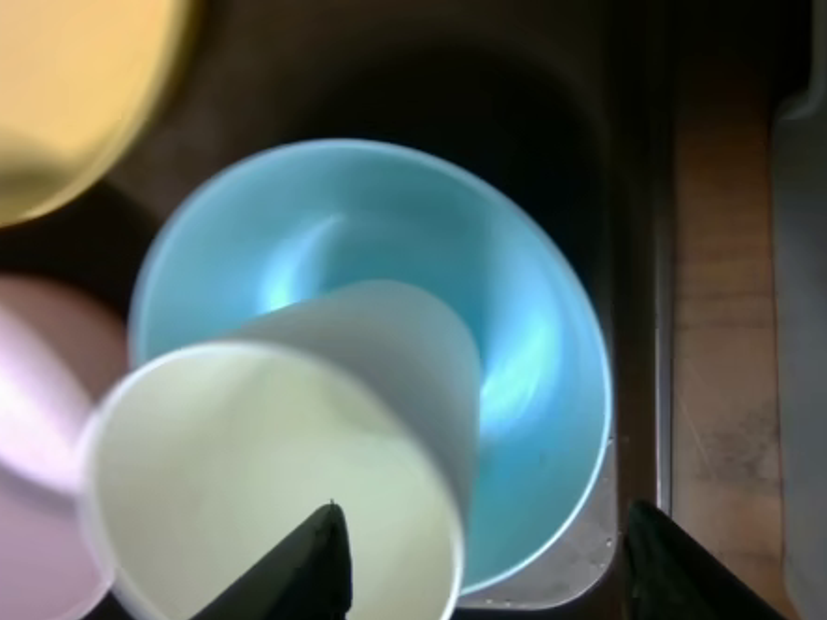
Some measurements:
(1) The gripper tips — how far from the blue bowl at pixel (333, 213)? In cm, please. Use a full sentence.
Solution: The blue bowl sits 11.1 cm from the gripper's fingertips.
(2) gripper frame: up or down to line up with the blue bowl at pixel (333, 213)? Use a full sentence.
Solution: In the end effector's frame, pointing straight at the blue bowl at pixel (333, 213) requires the gripper to move up.
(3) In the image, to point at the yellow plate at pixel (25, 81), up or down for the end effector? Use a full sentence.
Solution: In the wrist camera image, pointing straight at the yellow plate requires the gripper to move up.
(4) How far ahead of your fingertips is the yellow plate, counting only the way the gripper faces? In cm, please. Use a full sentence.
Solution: The forward distance from the fingertips along the approach axis to the yellow plate is 12.7 cm.
